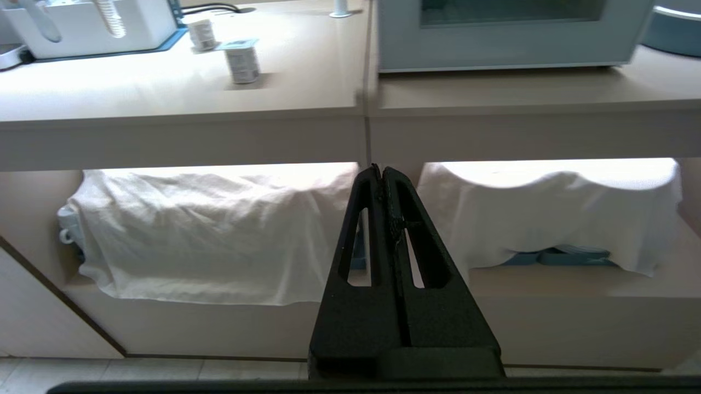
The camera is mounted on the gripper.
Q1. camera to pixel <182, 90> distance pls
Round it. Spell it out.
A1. sixty centimetres

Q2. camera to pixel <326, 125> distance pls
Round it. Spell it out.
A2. fifty-four centimetres

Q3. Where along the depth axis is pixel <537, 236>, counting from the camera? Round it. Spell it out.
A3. eighty centimetres

